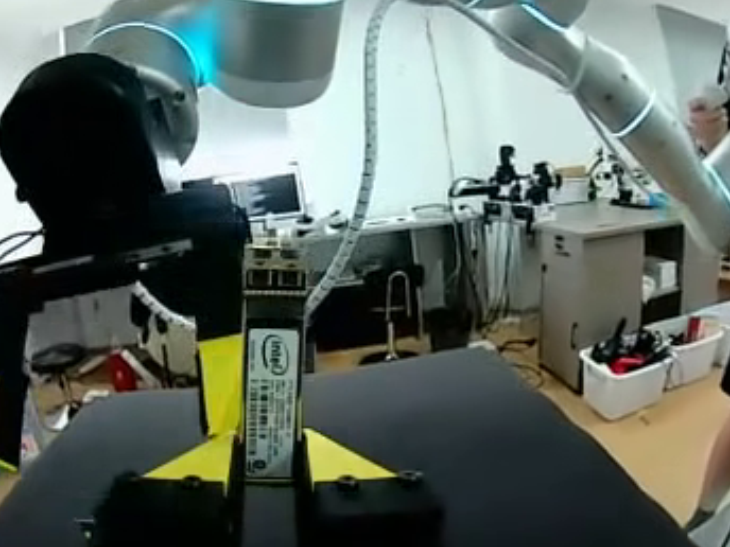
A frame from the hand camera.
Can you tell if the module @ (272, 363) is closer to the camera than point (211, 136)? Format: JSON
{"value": true}

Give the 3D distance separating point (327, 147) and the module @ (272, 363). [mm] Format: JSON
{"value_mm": 2901}

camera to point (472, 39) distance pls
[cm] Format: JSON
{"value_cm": 283.4}

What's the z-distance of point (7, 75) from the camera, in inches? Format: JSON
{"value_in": 84.4}

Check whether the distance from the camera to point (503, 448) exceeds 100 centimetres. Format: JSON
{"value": false}

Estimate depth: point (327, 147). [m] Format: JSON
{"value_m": 2.865}

